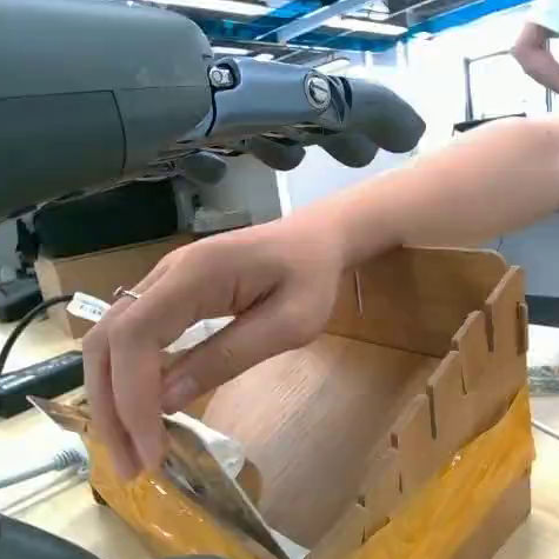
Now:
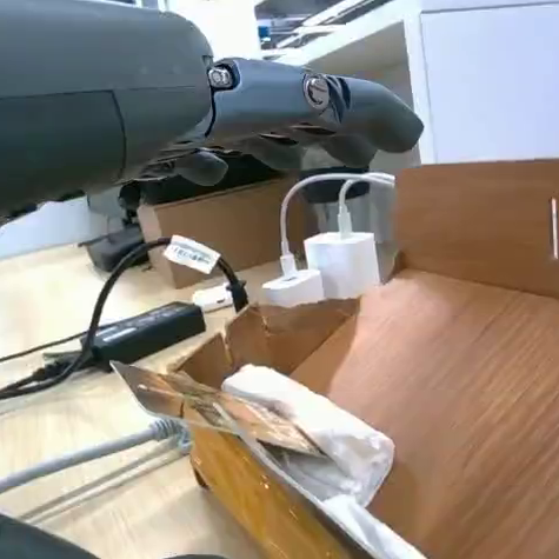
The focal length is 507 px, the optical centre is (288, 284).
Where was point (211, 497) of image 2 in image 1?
[108, 510]
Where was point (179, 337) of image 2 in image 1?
[78, 383]
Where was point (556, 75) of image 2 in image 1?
[392, 168]
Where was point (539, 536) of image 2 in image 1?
[331, 497]
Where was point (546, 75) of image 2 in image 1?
[385, 168]
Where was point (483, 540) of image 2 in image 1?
[298, 505]
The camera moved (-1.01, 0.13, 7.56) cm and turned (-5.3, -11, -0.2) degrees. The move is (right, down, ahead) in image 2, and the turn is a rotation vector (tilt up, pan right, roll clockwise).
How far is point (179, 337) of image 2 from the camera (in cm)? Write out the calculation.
In image 1: (78, 383)
Lens distortion: small
With the camera's turn undone = (78, 383) rotated by (5.3, 11, 0.2) degrees = (187, 330)
Parallax in x = 187 - 179 = 8 px, too small to triangulate
Depth ~ 44.4 cm
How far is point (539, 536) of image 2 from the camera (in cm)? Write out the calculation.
In image 1: (331, 497)
Lens distortion: small
With the camera's turn undone = (331, 497) rotated by (5.3, 11, 0.2) degrees = (428, 450)
Parallax in x = 428 - 539 = -111 px
Pixels from centre = 428 - 288 = 140 px
Depth = (focal length * move right - pixels from centre * move ahead) / parallax = (507 * (-1.01) - 140 * 7.56) / (-111) = (-512.07 - 1058.4) / (-111) = -1570.47 / (-111) = 14.1 cm
